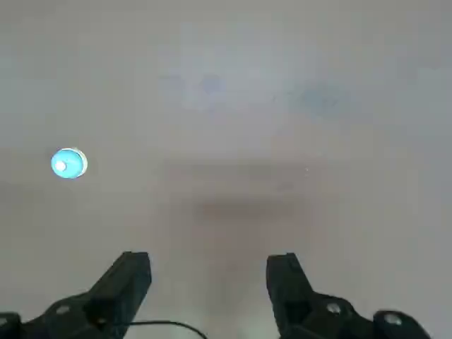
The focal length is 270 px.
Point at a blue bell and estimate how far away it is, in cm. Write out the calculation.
Location: (69, 162)
Opposite edges: (69, 148), (69, 178)
Apparent span = 178 - 148 = 30 px
Actual span ≈ 6.0 cm
Distance from the camera = focal length × actual span / apparent span = 270 × 6.0 / 30 = 54.0 cm
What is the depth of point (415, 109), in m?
0.543
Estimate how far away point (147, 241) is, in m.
0.610
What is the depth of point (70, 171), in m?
0.546
